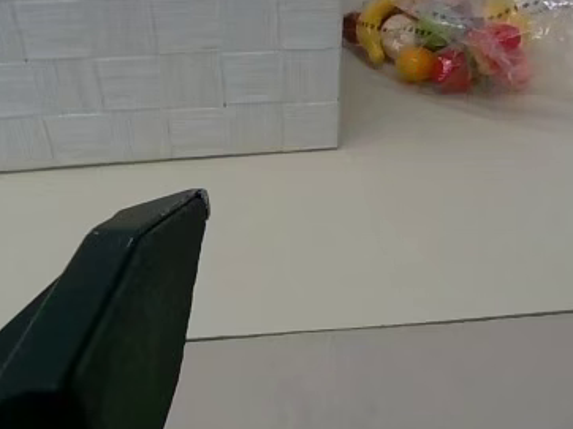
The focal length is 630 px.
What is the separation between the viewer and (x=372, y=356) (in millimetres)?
251

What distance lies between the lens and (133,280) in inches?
2.93

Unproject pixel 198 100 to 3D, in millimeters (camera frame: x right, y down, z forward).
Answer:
(-47, -62, 341)

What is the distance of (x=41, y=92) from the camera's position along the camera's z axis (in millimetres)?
334

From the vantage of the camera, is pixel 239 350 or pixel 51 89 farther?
pixel 51 89

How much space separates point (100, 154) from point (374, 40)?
210 millimetres

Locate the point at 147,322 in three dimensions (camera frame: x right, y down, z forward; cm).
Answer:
(-1.6, 1.3, 7.9)

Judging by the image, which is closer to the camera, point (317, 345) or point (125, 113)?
point (317, 345)

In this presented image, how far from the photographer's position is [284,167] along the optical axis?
0.361m

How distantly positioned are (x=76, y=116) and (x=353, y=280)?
174mm

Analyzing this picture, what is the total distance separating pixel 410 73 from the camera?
1.383 feet

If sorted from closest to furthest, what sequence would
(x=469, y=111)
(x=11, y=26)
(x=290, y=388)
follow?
(x=290, y=388) < (x=11, y=26) < (x=469, y=111)

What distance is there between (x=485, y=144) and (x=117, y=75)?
0.707 feet

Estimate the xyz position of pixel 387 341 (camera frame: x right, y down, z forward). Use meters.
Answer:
(0.041, 0.052, 0.257)

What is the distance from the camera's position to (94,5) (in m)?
0.305

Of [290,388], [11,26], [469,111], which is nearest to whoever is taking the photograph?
[290,388]

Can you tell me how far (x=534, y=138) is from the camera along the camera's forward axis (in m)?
0.378

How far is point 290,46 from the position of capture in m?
0.324

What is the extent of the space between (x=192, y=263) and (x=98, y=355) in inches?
1.38

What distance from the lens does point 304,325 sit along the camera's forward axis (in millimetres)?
267

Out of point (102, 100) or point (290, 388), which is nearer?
point (290, 388)

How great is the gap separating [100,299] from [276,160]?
0.301 m

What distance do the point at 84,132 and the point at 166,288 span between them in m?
0.286
